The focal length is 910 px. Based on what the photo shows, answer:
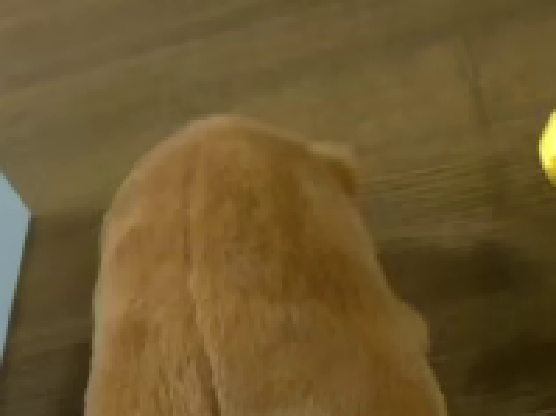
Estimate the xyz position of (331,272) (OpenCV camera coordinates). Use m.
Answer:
(0.012, 0.014, 0.191)

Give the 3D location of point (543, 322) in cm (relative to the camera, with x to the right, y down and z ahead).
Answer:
(7.6, 3.2, 24.9)

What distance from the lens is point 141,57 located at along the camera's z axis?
407 millimetres

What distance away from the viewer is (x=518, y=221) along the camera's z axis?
0.278 meters

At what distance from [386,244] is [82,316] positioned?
10.3 centimetres

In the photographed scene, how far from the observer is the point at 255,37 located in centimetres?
39.2

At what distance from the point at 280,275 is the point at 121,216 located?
4.6 cm

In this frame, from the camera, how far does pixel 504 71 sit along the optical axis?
33.0 centimetres

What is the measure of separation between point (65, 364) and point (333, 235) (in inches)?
5.17

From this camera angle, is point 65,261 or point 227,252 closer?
point 227,252

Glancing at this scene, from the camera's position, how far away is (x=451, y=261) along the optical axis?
27.5 centimetres

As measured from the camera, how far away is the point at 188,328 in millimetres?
184

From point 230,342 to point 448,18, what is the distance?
0.223 m

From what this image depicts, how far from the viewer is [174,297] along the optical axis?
18.7 centimetres

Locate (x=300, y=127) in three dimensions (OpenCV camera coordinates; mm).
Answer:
(9, -29, 341)

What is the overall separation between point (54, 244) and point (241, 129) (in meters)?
0.142

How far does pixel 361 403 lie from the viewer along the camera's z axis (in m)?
0.180

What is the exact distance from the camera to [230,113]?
1.180 ft

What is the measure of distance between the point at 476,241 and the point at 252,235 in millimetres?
109
